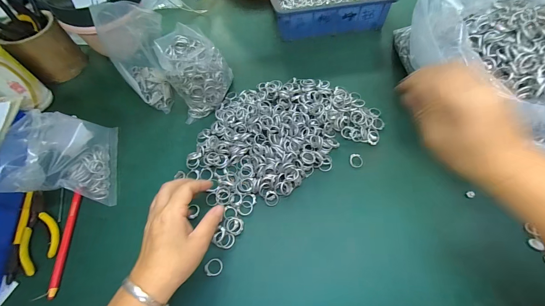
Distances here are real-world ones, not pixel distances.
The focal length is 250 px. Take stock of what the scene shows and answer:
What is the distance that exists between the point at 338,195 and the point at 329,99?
161mm

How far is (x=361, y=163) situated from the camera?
1.252ft

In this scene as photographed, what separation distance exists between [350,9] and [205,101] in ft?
1.120

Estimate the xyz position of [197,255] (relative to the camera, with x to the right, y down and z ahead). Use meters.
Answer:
(-0.080, 0.110, 0.267)

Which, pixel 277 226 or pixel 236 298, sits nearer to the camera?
pixel 236 298

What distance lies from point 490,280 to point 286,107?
0.353 metres

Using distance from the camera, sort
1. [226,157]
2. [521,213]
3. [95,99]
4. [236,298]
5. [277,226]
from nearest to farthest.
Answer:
[521,213] → [236,298] → [277,226] → [226,157] → [95,99]

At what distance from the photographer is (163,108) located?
454mm

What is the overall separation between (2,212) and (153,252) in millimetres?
248

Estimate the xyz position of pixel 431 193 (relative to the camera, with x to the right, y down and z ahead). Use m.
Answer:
(0.217, 0.055, 0.340)

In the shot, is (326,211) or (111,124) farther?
(111,124)

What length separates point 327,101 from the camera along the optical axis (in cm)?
42.3

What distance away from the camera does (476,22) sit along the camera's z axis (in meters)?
0.350

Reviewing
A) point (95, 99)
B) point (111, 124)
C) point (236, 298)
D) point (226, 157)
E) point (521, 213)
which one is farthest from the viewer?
point (95, 99)

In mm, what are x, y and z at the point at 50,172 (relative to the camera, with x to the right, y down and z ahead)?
(-285, 25, 319)

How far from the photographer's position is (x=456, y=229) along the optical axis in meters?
0.319

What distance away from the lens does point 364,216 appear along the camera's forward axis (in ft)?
1.159

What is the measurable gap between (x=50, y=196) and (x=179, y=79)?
261mm

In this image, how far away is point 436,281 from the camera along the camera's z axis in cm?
30.7

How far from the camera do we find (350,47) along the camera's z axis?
1.763 ft

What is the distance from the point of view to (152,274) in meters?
0.239

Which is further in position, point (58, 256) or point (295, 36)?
point (295, 36)

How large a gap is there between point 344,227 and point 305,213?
0.058 metres
